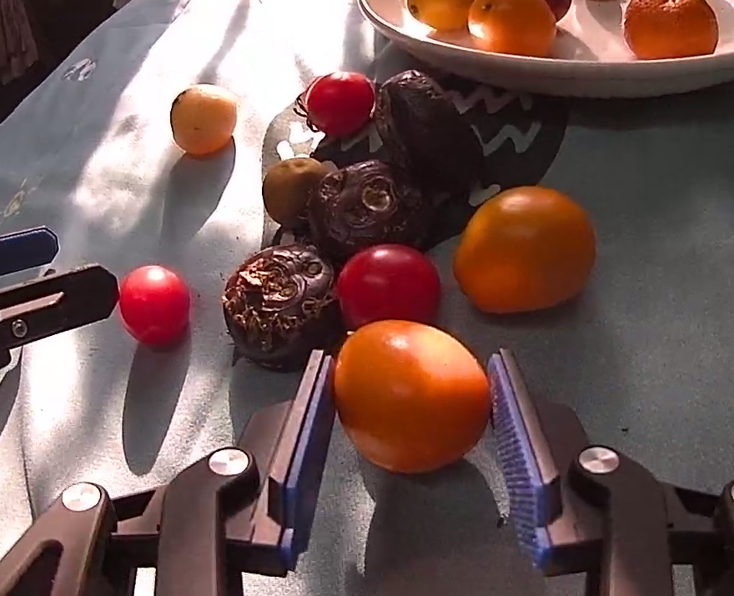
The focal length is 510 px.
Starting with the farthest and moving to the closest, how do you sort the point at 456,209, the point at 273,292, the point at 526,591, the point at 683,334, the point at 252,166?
the point at 252,166 > the point at 456,209 > the point at 273,292 > the point at 683,334 > the point at 526,591

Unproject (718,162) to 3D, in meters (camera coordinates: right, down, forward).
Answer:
(0.132, -0.048, 0.156)

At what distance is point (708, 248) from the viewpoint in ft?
0.460

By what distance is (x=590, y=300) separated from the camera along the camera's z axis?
0.484 feet

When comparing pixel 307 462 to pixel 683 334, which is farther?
pixel 683 334

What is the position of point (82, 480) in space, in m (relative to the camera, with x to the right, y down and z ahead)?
(-0.107, 0.071, 0.163)

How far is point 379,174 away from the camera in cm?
17.8

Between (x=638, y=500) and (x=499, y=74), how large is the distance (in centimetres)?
16.8

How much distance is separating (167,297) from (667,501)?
169 mm

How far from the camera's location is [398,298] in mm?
146

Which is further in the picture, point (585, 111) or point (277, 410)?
point (585, 111)

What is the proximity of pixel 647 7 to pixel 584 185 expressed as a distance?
0.298 feet

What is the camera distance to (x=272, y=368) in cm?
16.6

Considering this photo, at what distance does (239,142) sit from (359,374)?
0.601 ft

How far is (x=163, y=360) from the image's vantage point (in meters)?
0.186

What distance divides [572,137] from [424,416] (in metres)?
0.135

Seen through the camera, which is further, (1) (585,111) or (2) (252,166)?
(2) (252,166)

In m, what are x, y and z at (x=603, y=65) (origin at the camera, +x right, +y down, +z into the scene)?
(0.084, -0.082, 0.155)

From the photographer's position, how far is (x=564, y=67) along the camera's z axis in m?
0.162

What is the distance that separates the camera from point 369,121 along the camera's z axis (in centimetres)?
23.3

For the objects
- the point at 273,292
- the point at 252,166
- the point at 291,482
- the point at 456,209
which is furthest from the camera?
the point at 252,166

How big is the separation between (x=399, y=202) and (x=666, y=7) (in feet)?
0.470

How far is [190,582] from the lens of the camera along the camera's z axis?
2.20 inches
